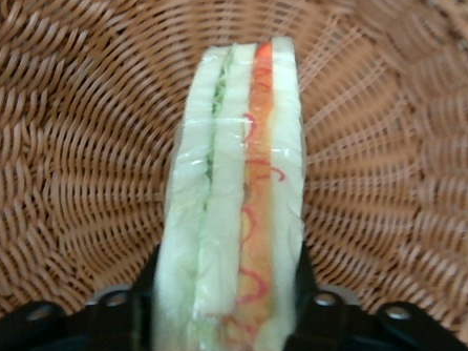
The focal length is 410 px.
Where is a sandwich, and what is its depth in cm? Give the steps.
Location: (235, 212)
Endpoints: (165, 203), (301, 215)
Apparent size = √((301 − 165)² + (215 − 203)²) = 137 px
True size ≈ 4.9 cm
Distance = focal length × true size ÷ apparent size = 410 × 4.9 ÷ 137 = 14.7 cm
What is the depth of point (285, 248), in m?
0.139
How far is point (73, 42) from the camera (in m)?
0.221
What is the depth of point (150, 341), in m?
0.123
